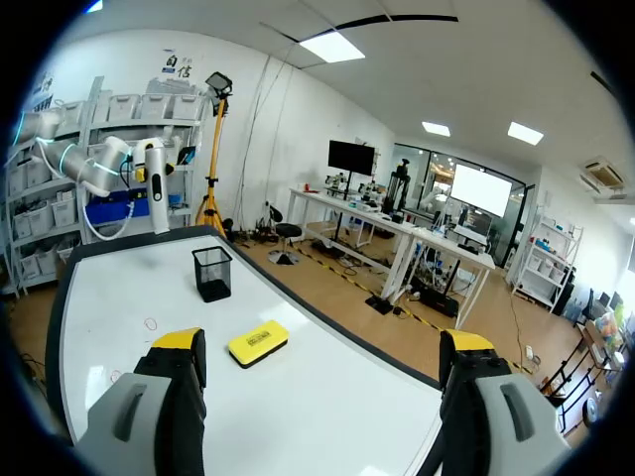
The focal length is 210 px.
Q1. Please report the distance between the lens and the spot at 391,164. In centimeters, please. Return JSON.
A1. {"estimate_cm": 555}

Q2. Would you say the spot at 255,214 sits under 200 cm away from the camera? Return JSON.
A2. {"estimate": false}

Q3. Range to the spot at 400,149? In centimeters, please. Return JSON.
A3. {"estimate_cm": 524}

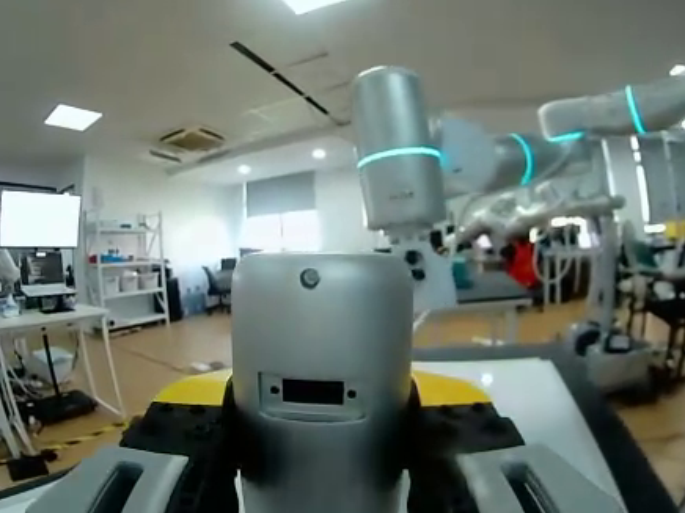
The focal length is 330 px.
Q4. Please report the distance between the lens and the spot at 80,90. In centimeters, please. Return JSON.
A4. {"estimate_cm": 209}

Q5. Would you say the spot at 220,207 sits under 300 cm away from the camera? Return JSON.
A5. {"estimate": false}

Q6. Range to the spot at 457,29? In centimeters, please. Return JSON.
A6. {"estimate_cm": 205}

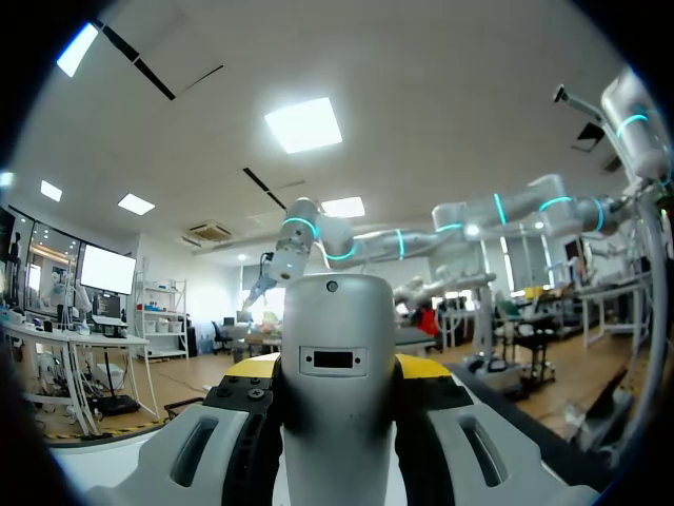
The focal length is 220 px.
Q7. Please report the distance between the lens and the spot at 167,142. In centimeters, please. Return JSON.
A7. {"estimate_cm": 154}

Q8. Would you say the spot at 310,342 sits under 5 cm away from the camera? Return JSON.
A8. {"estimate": false}

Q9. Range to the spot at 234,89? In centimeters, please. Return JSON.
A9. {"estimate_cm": 125}

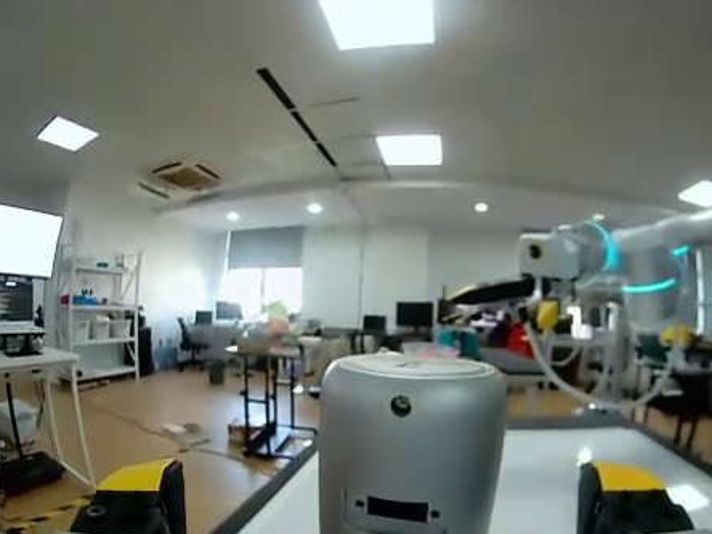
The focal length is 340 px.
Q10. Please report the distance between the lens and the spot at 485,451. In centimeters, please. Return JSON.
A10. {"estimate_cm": 7}

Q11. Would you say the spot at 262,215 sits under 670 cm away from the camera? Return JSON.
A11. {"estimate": true}

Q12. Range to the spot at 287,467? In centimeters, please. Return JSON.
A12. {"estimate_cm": 39}

